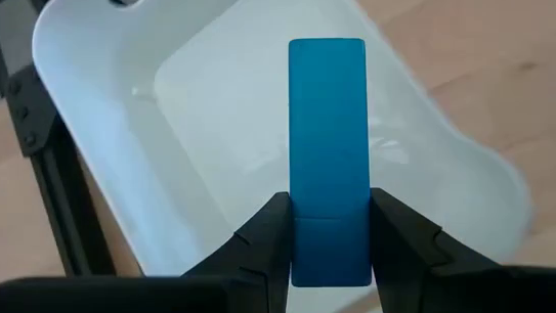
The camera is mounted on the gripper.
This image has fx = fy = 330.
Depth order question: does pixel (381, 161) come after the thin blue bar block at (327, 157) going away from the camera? Yes
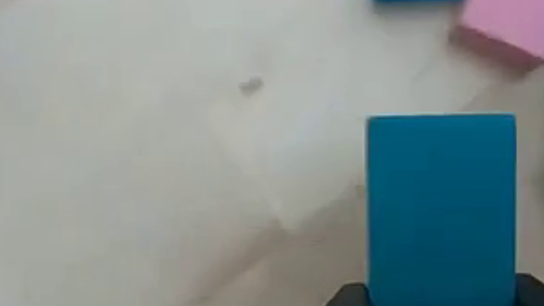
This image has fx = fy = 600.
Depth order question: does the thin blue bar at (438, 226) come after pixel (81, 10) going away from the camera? No
